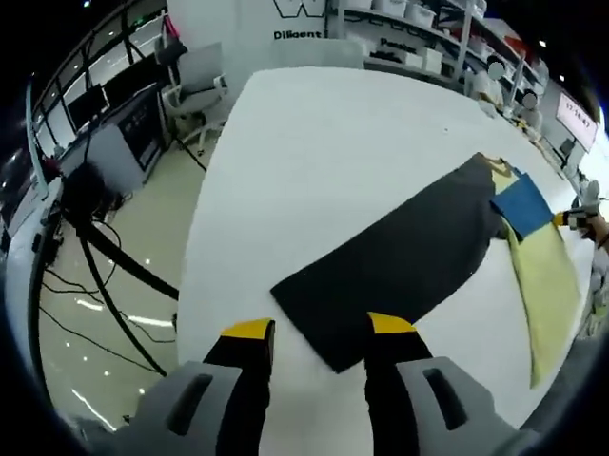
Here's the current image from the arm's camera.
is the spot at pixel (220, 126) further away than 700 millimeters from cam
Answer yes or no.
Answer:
Yes.
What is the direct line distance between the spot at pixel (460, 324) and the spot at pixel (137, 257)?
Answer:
Approx. 1595 millimeters.
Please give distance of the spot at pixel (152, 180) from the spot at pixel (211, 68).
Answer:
Approx. 1172 millimeters.
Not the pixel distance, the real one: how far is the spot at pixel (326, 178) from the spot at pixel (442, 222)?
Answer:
Approx. 149 millimeters.
